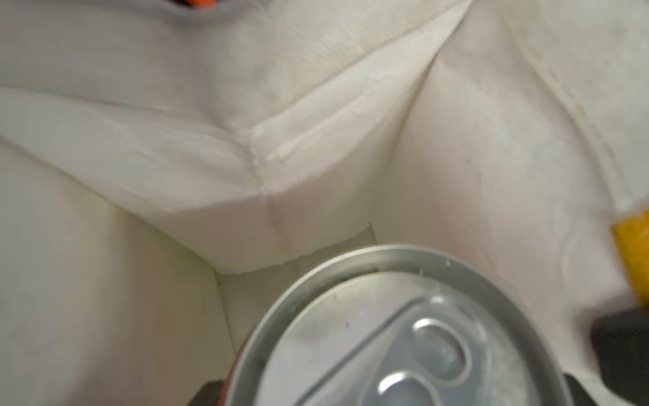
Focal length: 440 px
From the lens, the spot at (356,156) is about 16.4 cm away.
From the lens, the spot at (15,144) is about 11.5 cm away.
With the spot at (623,30) set to zero depth, the spot at (212,99) sits at 2.3 cm.
The estimated depth of the spot at (167,91) from the camera is 9.5 cm.
